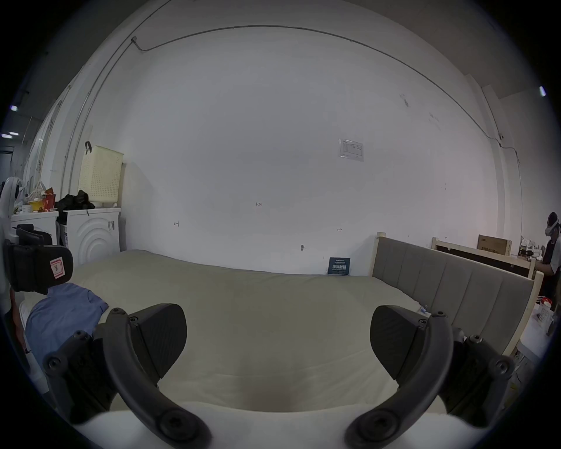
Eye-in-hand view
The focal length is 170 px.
Q: In this image, is the point at 237,298 over 1100 mm away from the camera?
A: nope
Q: Say which is more distant from the camera: the point at 314,298 or the point at 199,304.
A: the point at 314,298
Q: Report the depth value at the point at 316,199.
A: approx. 1159 mm
Q: What's the straight distance from the point at 307,265 over to the point at 314,298?
A: approx. 421 mm
Q: Need depth of the point at 374,262 from the camera.
A: approx. 1113 mm
Q: Compute the depth of the point at 307,265 in camera coordinates.
A: approx. 1184 mm
